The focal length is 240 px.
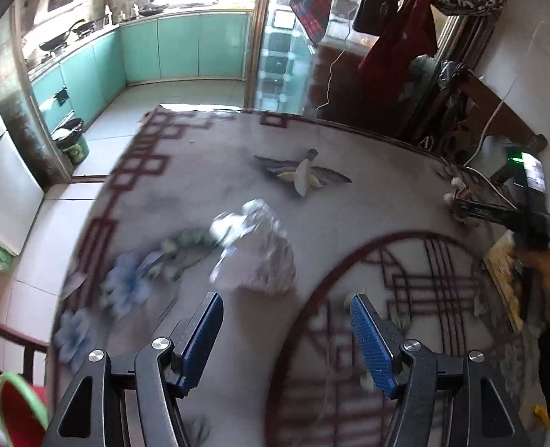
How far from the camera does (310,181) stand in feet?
0.981

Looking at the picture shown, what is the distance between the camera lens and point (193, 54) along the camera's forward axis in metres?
1.737

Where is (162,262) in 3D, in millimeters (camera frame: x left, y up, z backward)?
(112, -37, -215)

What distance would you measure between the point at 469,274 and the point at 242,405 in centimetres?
33.8

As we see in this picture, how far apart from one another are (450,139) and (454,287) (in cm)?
63.9

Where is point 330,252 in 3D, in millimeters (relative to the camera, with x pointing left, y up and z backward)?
(-59, -31, -247)

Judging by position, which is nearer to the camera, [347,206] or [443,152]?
[347,206]

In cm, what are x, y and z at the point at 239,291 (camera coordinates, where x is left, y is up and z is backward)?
(3.3, -6.2, -21.2)

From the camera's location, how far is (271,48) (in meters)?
0.671

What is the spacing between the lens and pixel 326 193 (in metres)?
0.293

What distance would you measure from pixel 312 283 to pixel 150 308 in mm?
158

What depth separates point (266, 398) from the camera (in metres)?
0.160

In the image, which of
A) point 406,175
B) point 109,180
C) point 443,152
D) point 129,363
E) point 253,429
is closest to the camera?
point 129,363

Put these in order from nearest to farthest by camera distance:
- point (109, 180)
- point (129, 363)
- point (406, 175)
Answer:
point (129, 363)
point (109, 180)
point (406, 175)

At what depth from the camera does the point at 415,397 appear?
0.148 feet

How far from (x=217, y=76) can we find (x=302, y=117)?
2126 mm

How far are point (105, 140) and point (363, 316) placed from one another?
1994 millimetres

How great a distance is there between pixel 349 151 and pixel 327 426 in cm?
36.1

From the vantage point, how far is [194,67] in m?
1.860

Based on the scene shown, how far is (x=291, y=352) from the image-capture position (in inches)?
7.33

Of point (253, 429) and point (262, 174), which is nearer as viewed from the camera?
point (253, 429)

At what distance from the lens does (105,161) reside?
128.3 centimetres

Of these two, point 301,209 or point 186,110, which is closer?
point 301,209
